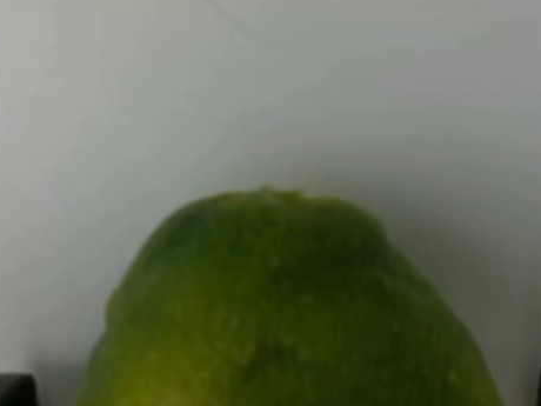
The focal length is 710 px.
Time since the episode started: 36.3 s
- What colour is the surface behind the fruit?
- The surface is light grey.
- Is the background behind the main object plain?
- Yes, it is plain.
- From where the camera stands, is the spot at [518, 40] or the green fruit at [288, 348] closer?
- The green fruit at [288, 348].
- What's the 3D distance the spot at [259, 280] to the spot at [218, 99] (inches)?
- 1.8 inches.
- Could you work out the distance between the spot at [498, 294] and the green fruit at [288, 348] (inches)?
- 2.4 inches.
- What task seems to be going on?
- The gripper seems to be reaching for or handling a piece of fruit.
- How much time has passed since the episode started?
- 36.3 seconds
